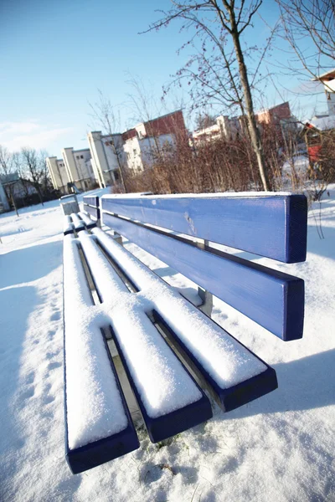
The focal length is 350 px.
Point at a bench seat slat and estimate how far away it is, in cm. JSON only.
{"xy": [89, 379], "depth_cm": 113.1}
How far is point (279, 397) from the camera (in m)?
1.57
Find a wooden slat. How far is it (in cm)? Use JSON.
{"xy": [110, 441], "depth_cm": 94.3}
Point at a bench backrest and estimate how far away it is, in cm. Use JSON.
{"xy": [229, 230], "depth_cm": 138.5}
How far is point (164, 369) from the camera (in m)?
1.11
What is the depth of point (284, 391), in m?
1.60
